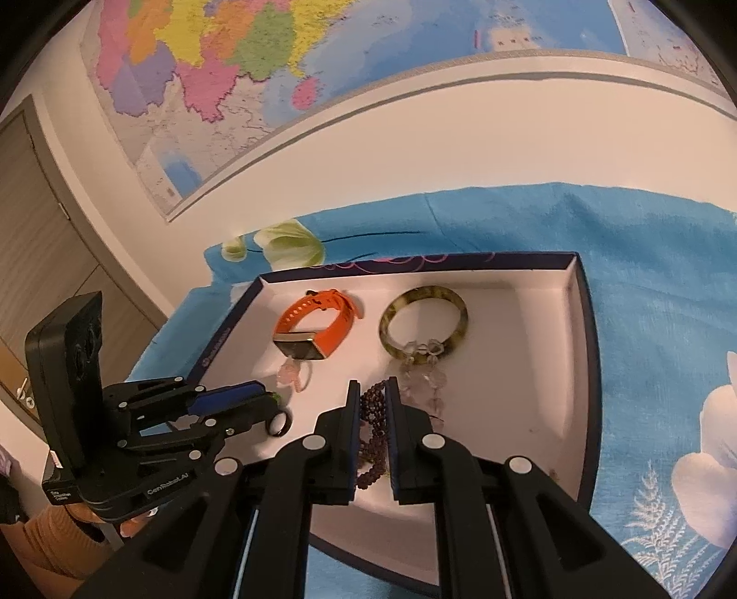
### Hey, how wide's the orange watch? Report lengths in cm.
6.4 centimeters.

